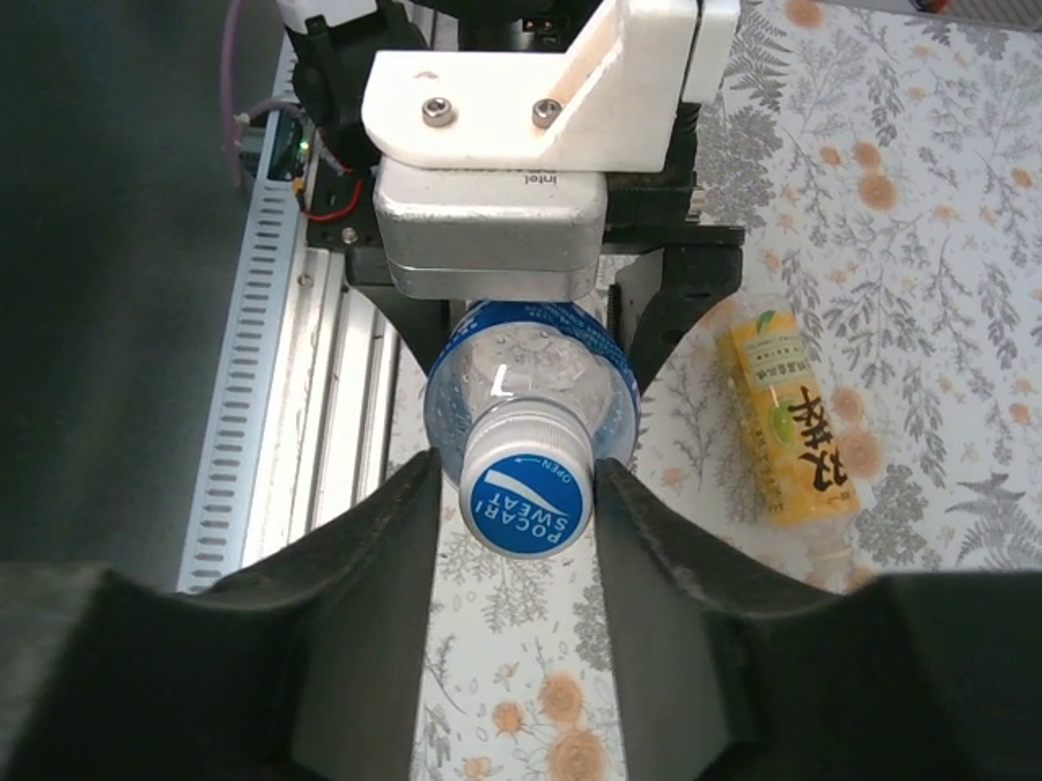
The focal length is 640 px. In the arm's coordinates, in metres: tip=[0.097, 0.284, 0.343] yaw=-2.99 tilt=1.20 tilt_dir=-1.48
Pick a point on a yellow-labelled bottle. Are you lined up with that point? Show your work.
Yellow-labelled bottle: at (790, 420)
Where the gripper would land, going straight down: (516, 470)
Gap right in the picture ~ 0.232 m
Gap up in the picture ~ 0.096 m
Picture right, in the arm's axes = (cos(yaw), sin(yaw)) = (cos(-2.99), sin(-2.99)) = (-0.989, -0.151)
Picture up, in the arm's axes = (-sin(yaw), cos(yaw)) = (0.151, -0.989)
Move = gap right * picture right + gap up * picture up = 0.232 * (-0.989, -0.151) + 0.096 * (0.151, -0.989) = (-0.215, -0.130) m
New position = tip + move = (0.097, 0.284) + (-0.215, -0.130) = (-0.118, 0.154) m
Distance to move = sqrt((-0.215)**2 + (-0.130)**2) = 0.251 m
Lined up (within 0.02 m)? 0.251 >= 0.02, so no
